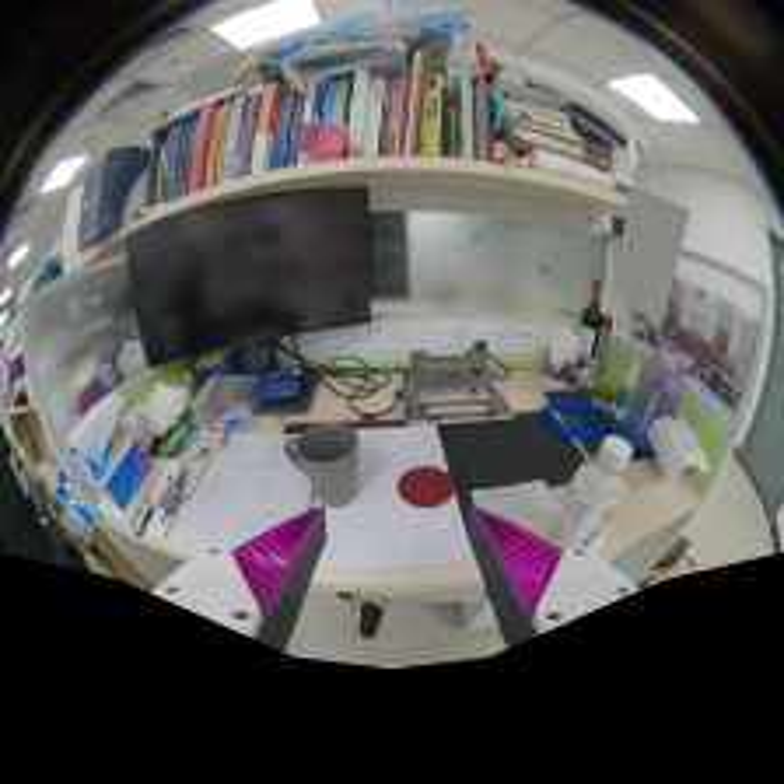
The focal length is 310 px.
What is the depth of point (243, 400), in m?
0.583
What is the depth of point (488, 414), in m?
0.614
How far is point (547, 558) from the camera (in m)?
0.090
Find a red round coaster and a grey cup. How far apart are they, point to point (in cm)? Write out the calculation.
Red round coaster: pixel (425, 488), depth ≈ 44.8 cm
Grey cup: pixel (337, 442), depth ≈ 43.6 cm
Offset across the image ≈ 14.8 cm
Depth offset = 44.8 - 43.6 = 1.2 cm
Distance = √(offset across the image² + depth offset²) = √(14.8² + 1.2²) = 14.8 cm
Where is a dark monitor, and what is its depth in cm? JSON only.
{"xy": [257, 267], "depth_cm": 55.2}
